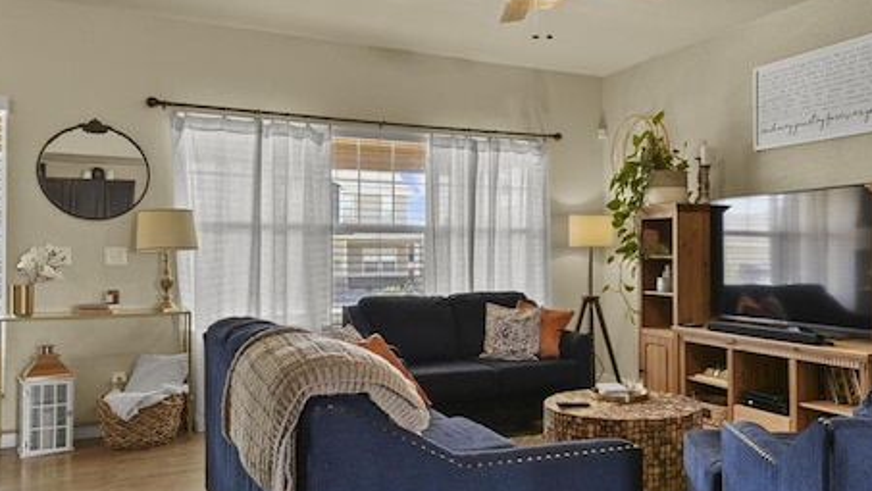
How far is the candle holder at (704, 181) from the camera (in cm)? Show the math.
Edge pixels: (703, 163), (703, 203)
Physical size ≈ 28.6 cm
Size in the image = 203 - 163 = 40 px
Focal length ≈ 760 px
Depth = focal length × physical size / size in the image = 760 × 28.6 / 40 = 543.4 cm
